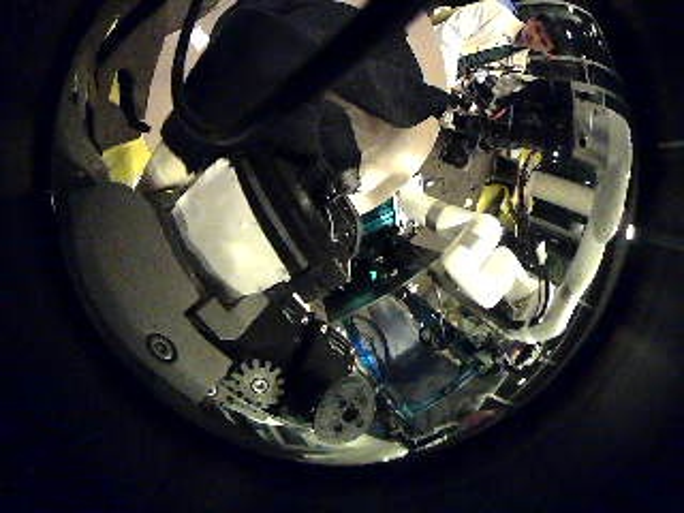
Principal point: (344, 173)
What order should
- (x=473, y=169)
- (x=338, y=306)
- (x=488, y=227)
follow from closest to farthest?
(x=488, y=227) < (x=338, y=306) < (x=473, y=169)

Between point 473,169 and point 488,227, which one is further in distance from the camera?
point 473,169

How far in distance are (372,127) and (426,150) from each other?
0.203 meters

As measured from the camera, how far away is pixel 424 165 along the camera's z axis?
4.864ft

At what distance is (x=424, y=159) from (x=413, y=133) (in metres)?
0.091

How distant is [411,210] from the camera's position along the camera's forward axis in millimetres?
487

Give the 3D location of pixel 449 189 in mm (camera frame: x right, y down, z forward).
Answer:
(1257, 193, 1714)

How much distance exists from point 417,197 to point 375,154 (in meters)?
0.219

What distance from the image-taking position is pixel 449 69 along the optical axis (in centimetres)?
59.8

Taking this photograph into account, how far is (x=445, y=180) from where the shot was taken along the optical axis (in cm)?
165.1

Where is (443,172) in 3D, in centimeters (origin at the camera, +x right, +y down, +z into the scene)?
(108.8, -1.0, 160.7)

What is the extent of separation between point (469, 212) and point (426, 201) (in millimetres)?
134

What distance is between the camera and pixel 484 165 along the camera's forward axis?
1.961 m

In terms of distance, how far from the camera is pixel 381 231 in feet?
1.789

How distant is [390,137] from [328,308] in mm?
495

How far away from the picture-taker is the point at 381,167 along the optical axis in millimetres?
419

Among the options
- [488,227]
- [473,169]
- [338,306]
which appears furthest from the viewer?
[473,169]

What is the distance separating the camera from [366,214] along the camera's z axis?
0.509m

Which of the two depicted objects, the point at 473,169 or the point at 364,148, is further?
the point at 473,169

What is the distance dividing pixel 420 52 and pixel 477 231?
52.0 centimetres

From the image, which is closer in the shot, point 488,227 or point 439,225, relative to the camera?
point 488,227

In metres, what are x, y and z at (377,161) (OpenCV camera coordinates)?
(0.084, -0.030, 0.411)

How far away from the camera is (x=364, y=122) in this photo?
1.243ft
